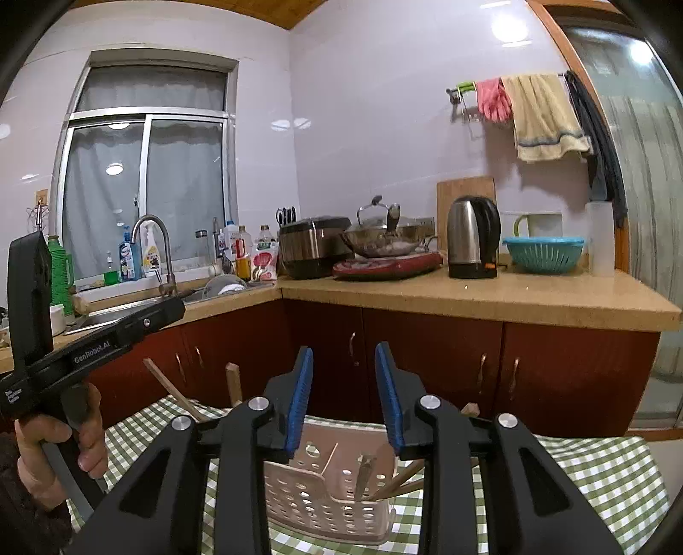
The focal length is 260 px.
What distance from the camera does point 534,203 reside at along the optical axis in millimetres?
744

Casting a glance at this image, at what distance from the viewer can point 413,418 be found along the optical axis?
0.243ft

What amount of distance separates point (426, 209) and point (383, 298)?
648 millimetres

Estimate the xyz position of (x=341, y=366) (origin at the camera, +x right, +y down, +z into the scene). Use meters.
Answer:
(-0.005, 0.236, 0.775)

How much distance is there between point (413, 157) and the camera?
1.055m

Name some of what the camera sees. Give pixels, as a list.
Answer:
- towel (541, 115)

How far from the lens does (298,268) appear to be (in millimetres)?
1010

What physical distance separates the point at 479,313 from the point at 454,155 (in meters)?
0.792

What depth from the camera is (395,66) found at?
957mm

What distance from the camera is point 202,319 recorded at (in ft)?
2.309

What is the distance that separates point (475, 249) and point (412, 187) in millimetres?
581

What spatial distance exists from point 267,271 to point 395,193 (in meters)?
0.691

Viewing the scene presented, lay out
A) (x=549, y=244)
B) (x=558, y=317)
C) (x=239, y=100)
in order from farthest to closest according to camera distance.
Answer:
(x=239, y=100)
(x=549, y=244)
(x=558, y=317)

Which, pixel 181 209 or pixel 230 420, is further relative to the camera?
pixel 181 209

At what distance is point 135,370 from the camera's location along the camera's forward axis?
53.4 cm

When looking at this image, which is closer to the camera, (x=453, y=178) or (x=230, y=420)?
(x=230, y=420)

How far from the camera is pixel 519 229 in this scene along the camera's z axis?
66.1 centimetres

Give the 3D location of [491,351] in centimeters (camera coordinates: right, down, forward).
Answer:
(30.0, 12.8, 45.8)
